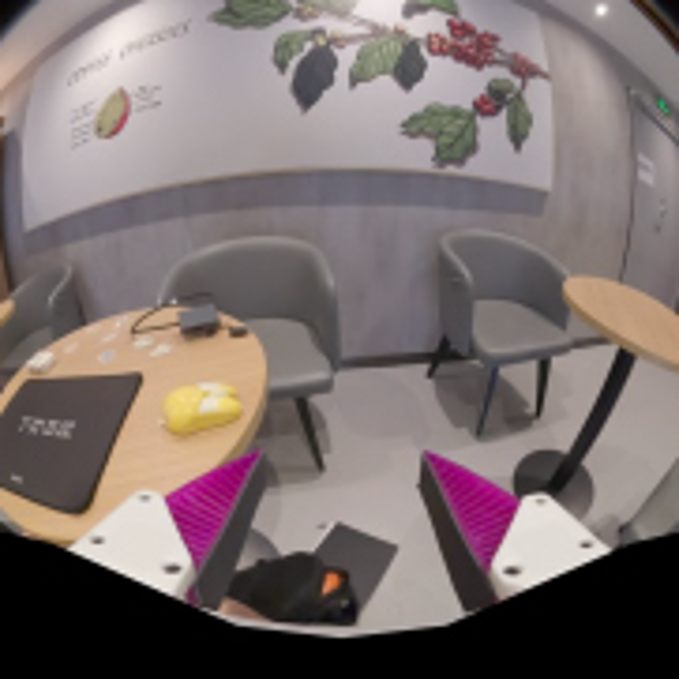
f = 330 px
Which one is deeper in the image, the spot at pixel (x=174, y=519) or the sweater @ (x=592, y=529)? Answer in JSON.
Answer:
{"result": null}
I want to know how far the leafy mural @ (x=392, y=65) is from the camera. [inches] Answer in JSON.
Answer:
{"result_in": 40.7}
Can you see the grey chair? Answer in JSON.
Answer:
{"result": true}
